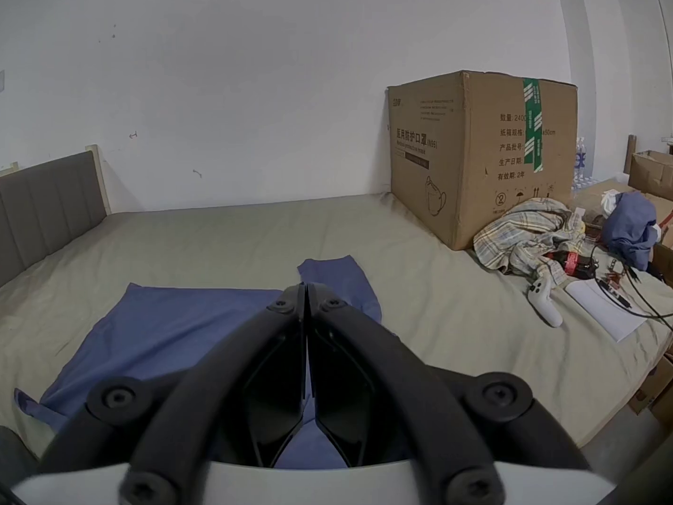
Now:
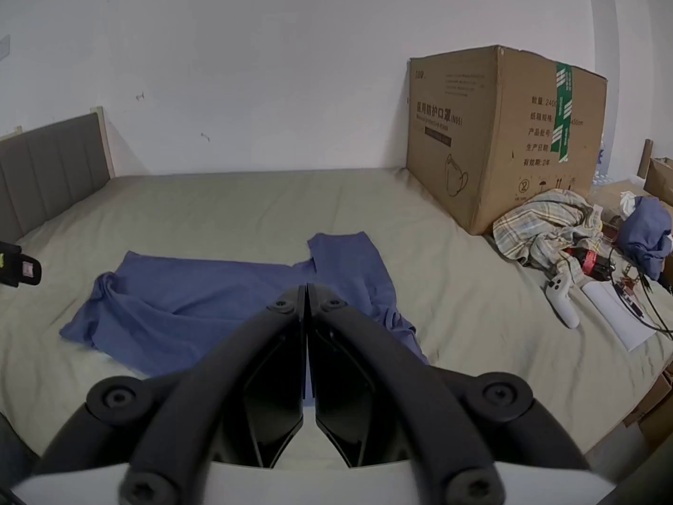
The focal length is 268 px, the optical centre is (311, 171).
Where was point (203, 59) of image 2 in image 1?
[192, 99]
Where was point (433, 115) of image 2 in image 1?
[411, 140]
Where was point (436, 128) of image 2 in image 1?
[415, 152]
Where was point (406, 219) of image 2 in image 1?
[391, 240]
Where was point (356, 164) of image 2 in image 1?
[342, 191]
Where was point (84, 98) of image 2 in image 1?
[78, 135]
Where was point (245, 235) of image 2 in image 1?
[239, 264]
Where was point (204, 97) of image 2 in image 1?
[194, 135]
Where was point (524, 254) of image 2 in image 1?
[504, 263]
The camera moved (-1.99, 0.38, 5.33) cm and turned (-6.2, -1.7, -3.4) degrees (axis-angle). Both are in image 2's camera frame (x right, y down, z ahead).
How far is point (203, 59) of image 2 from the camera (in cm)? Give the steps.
Match in image 1: (192, 99)
Lens distortion: too large to triangulate
Depth by eye ~ 104.5 cm
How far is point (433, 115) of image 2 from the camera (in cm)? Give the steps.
Match in image 1: (411, 140)
Lens distortion: too large to triangulate
Depth by eye ~ 88.4 cm
